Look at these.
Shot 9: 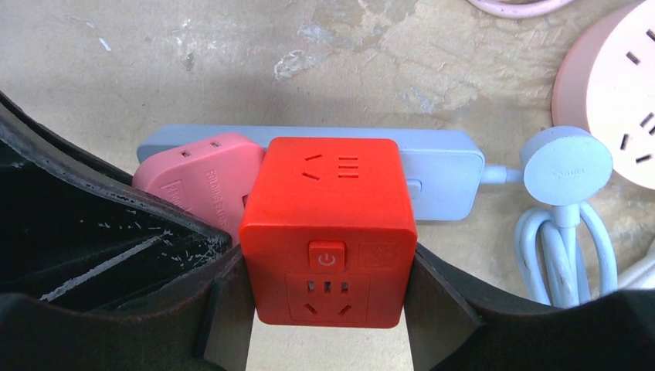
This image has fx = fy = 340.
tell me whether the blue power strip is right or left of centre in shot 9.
right
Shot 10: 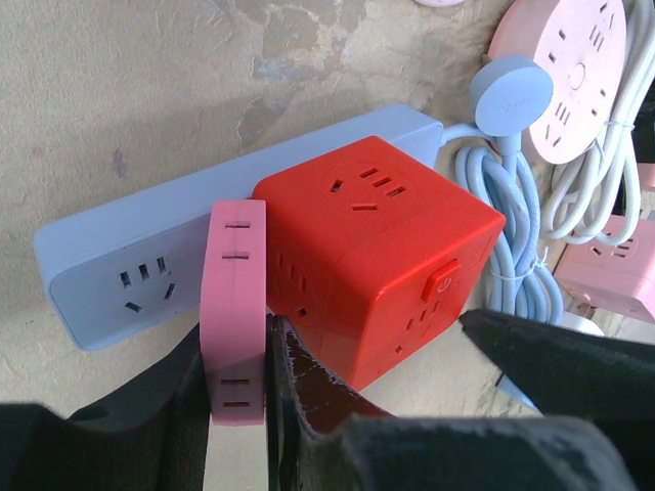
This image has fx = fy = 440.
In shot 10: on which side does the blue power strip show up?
left
